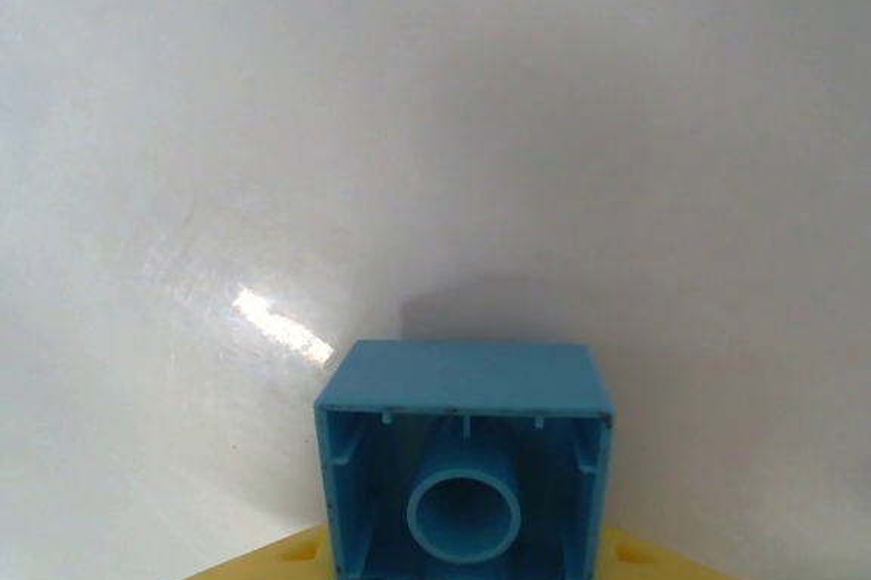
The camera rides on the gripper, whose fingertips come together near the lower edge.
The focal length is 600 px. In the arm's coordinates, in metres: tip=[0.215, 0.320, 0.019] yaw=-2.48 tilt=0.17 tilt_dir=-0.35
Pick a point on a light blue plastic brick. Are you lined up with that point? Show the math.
Light blue plastic brick: pixel (464, 450)
Where the gripper would land: (465, 558)
Offset right in the image ~ 0.001 m
Offset up in the image ~ 0.027 m
Image right, in the arm's axes = (cos(yaw), sin(yaw)) = (cos(-2.48), sin(-2.48)) = (-0.789, -0.614)
Image up, in the arm's axes = (-sin(yaw), cos(yaw)) = (0.614, -0.789)
Move = offset right * image right + offset up * image up = 0.001 * (-0.789, -0.614) + 0.027 * (0.614, -0.789) = (0.016, -0.022) m
Goal = tip + move = (0.215, 0.320) + (0.016, -0.022) = (0.231, 0.298) m
Distance to move = sqrt(0.016**2 + (-0.022)**2) = 0.027 m
Lined up (within 0.02 m)? 0.027 >= 0.02, so no
